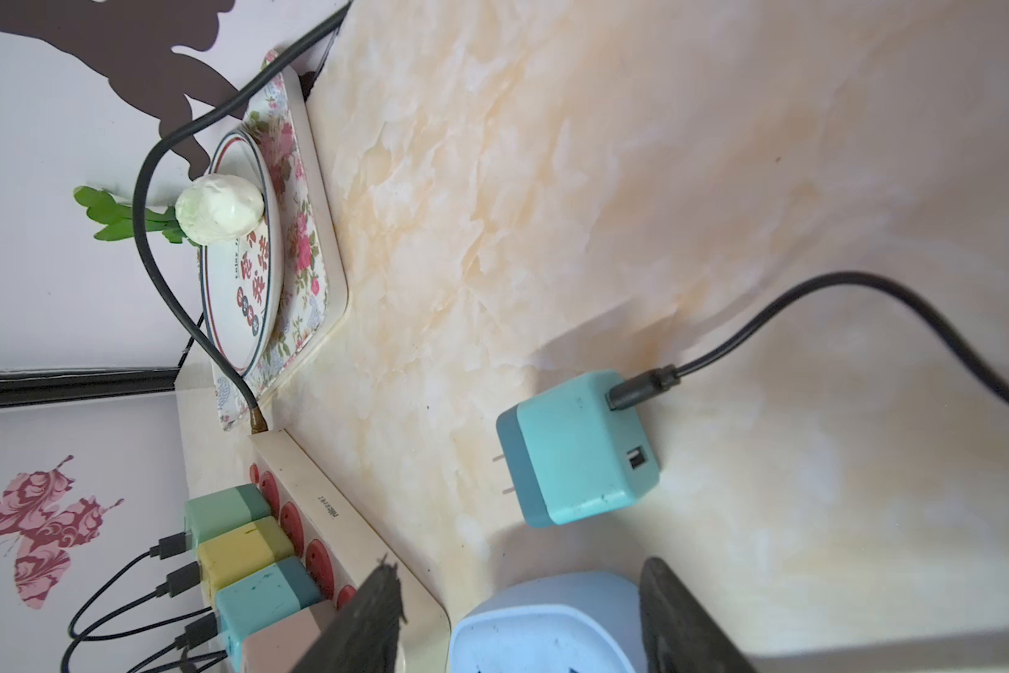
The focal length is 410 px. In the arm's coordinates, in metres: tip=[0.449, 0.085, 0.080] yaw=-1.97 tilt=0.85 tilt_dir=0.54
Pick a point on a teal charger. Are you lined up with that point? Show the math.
Teal charger: pixel (576, 446)
Spot straight below the gripper: (652, 506)
Error right in the picture ≈ -0.014 m
Error up in the picture ≈ 0.022 m
Picture right, in the arm's axes = (cos(yaw), sin(yaw)) = (cos(-1.97), sin(-1.97)) = (-0.389, -0.921)
Picture up, in the arm's axes = (-sin(yaw), cos(yaw)) = (0.921, -0.389)
Move = error right * picture right + error up * picture up = -0.014 * (-0.389, -0.921) + 0.022 * (0.921, -0.389) = (0.026, 0.004) m
Goal = tip + move = (0.449, 0.085) + (0.026, 0.004) = (0.475, 0.089) m
Length of the move = sqrt(0.026^2 + 0.004^2) = 0.026 m
Lined up (within 0.02 m)? 0.026 >= 0.02, so no
